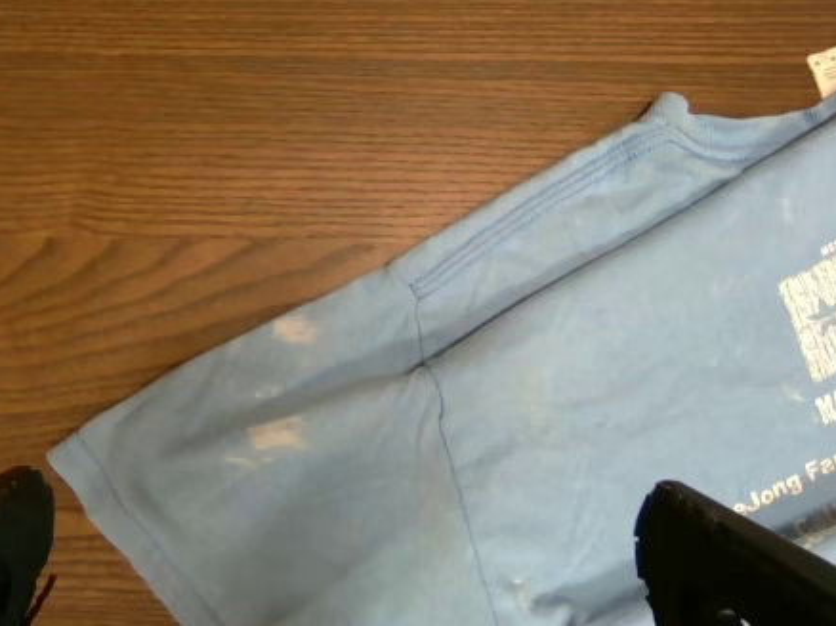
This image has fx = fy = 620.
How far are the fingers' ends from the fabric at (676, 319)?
24.9 cm
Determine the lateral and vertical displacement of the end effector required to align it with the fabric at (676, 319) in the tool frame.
right by 15.4 cm / down by 7.0 cm
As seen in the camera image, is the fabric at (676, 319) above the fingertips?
yes
